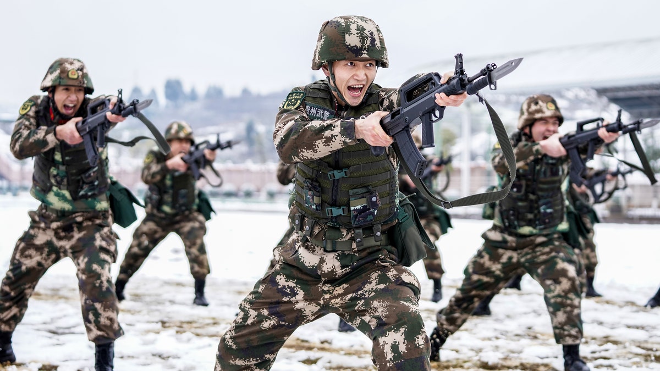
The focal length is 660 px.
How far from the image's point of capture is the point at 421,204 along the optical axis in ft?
23.7

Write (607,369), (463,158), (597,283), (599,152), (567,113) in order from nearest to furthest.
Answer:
(607,369)
(599,152)
(597,283)
(463,158)
(567,113)

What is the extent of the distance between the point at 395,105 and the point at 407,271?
73 cm

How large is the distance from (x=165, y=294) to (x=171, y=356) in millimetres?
2563

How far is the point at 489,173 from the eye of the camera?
82.2 feet

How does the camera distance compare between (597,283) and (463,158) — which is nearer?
(597,283)

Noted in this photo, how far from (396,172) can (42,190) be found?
2.61m

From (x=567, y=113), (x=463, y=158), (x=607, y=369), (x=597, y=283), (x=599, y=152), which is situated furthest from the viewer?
(x=567, y=113)

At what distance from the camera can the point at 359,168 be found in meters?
2.93

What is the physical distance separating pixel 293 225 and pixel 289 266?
24 cm

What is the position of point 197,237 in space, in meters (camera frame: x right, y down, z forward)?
(-1.33, 0.52, 6.62)

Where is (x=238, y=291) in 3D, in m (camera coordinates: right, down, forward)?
(-1.04, 1.20, 7.49)

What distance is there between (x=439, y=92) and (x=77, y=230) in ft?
9.27

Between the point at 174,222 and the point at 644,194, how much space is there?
17.6m

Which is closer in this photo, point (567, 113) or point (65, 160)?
point (65, 160)

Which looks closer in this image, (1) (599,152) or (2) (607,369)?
(2) (607,369)

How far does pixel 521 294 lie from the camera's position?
7176mm

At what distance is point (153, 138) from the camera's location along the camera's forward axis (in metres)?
4.84

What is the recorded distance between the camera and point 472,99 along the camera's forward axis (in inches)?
812

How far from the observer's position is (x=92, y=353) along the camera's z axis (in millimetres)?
4730

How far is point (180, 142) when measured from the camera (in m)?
7.05

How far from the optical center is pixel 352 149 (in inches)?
115

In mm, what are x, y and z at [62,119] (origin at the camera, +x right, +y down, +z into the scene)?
(-1831, -453, 4539)
